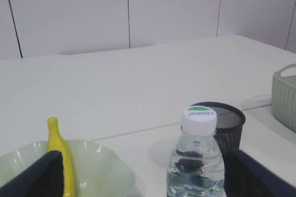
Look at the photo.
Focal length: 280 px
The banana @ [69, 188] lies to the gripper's left.
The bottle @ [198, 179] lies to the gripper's right.
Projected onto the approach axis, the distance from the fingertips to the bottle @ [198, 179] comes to 12 centimetres.
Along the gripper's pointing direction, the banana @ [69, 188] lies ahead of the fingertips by 20 centimetres.
